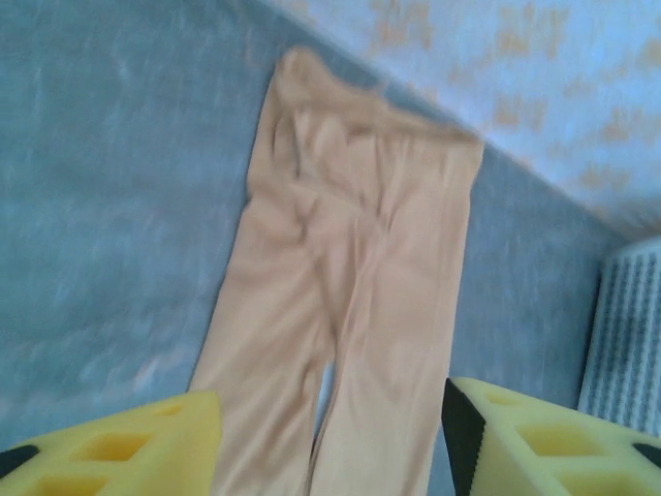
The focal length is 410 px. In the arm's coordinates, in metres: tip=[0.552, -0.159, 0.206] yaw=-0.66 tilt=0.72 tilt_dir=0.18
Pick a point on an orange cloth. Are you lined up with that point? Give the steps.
Orange cloth: pixel (345, 266)
Going straight down, the gripper lands at: (183, 322)
Offset right in the picture ≈ 0.119 m
Offset up in the picture ≈ 0.036 m
Picture right, in the arm's axes = (cos(yaw), sin(yaw)) = (cos(-0.66), sin(-0.66)) = (0.790, -0.613)
Picture up, in the arm's axes = (-sin(yaw), cos(yaw)) = (0.613, 0.790)
Move = offset right · picture right + offset up · picture up = 0.119 · (0.790, -0.613) + 0.036 · (0.613, 0.790) = (0.116, -0.045) m
Goal = tip + move = (0.552, -0.159) + (0.116, -0.045) = (0.668, -0.204) m
Length of the move = √(0.116² + (-0.045)²) = 0.124 m
Lined up (within 0.02 m)? 0.124 ≥ 0.02, so no
